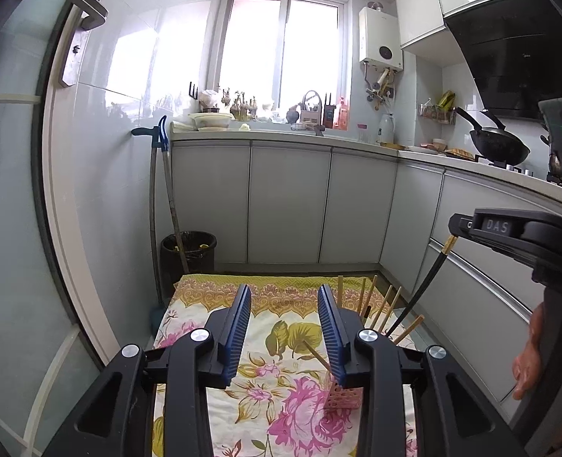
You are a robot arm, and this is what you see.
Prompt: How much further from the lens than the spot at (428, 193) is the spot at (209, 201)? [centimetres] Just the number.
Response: 21.6

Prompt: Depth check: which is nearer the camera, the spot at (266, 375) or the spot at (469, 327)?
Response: spot at (266, 375)

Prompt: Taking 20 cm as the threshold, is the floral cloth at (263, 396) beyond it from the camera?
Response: Yes.

